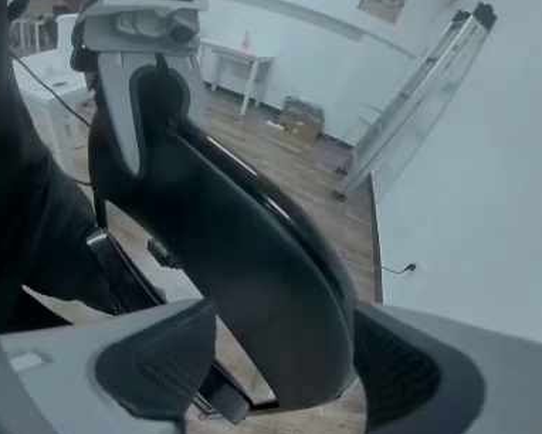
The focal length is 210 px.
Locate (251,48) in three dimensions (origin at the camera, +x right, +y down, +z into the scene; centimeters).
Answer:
(-27.5, -219.6, 231.7)

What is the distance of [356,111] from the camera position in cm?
240.3

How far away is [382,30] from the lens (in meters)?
1.720

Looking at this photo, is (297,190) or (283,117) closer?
(297,190)

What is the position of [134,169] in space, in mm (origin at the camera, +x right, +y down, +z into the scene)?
(-117, -38, 163)

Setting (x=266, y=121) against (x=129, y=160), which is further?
(x=266, y=121)

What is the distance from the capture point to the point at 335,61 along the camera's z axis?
83.75 inches

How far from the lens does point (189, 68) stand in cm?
17.2

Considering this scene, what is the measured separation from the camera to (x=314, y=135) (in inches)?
99.33

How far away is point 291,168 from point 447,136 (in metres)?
1.302

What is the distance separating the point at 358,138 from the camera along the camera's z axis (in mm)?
2602

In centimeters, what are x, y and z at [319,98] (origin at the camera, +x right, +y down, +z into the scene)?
(62.9, -152.8, 246.9)

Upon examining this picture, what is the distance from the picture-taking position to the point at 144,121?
0.546 ft

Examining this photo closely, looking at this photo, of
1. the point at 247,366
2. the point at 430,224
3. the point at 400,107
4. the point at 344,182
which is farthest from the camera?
the point at 344,182

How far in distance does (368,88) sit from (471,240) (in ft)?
7.444

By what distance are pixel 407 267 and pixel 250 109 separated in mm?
2555

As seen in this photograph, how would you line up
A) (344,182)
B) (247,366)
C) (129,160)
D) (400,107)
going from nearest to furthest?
1. (129,160)
2. (247,366)
3. (400,107)
4. (344,182)

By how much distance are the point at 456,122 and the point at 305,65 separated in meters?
1.964

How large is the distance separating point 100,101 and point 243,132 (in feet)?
7.129

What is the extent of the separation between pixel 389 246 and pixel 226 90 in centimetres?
287.2

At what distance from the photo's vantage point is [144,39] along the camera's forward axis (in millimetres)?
126

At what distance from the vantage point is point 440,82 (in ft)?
3.615
